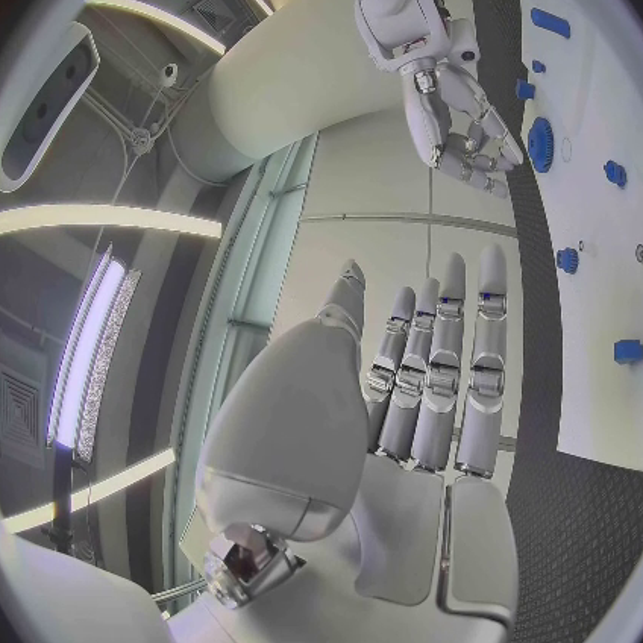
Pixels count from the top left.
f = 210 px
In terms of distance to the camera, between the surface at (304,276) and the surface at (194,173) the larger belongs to the surface at (194,173).
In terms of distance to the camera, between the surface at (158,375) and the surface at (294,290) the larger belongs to the surface at (158,375).
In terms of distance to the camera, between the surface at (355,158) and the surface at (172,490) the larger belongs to the surface at (172,490).
